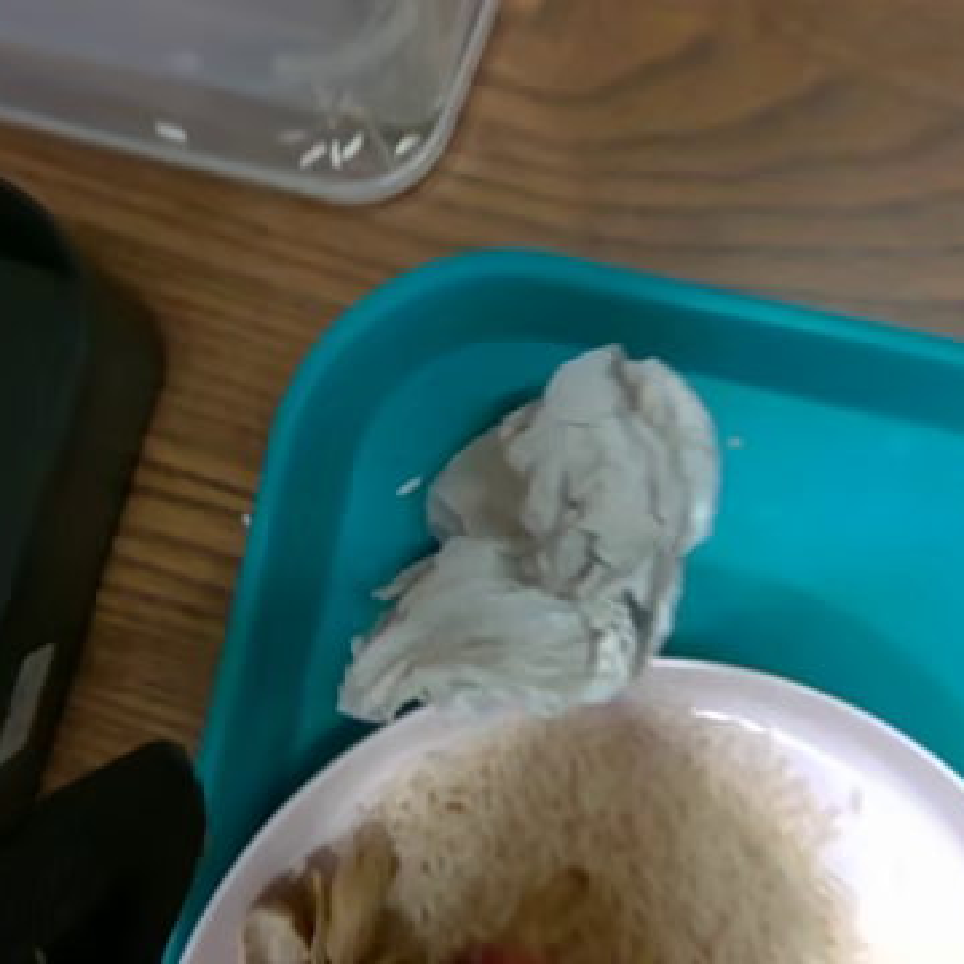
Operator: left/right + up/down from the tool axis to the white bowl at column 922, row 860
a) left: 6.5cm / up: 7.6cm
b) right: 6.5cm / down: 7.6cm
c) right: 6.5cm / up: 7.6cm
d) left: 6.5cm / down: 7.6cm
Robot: b
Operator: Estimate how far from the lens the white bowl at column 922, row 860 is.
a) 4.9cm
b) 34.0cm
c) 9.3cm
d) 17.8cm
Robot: d
